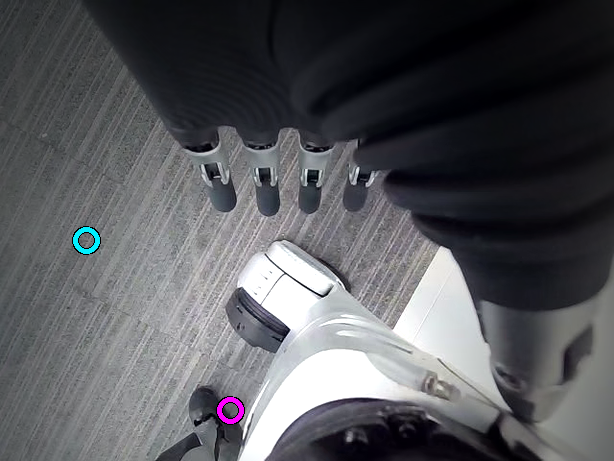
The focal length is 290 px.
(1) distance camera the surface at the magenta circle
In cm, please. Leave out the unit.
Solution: 60.8
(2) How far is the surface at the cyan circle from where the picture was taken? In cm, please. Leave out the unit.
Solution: 57.1
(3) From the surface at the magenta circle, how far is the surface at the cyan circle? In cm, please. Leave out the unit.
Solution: 45.1
